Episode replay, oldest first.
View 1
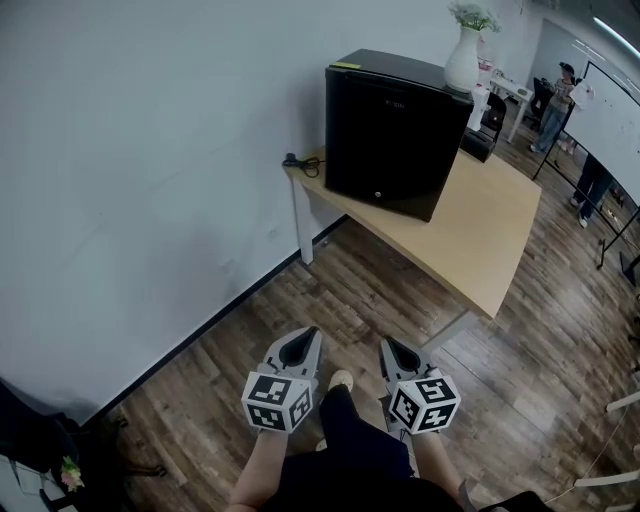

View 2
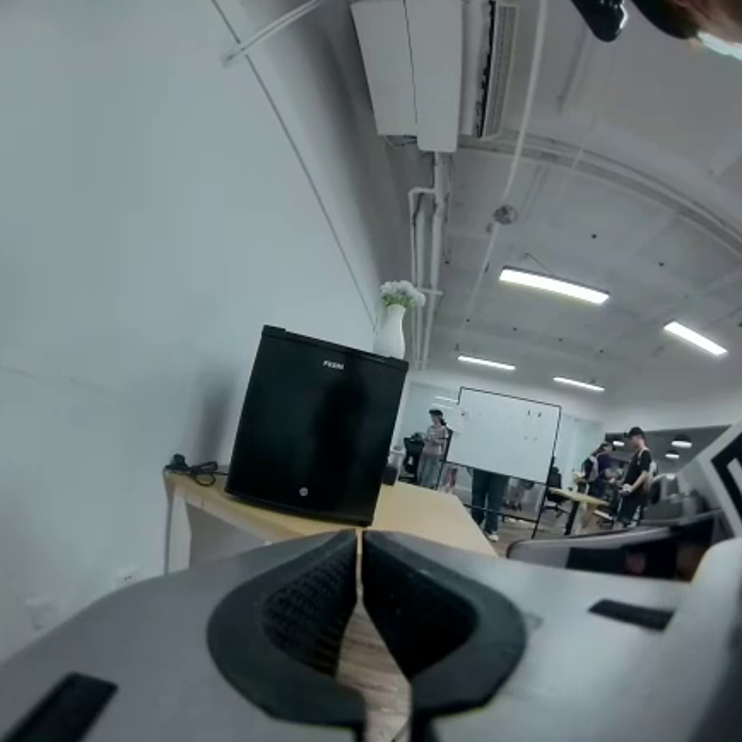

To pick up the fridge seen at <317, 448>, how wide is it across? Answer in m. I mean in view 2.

0.410 meters.

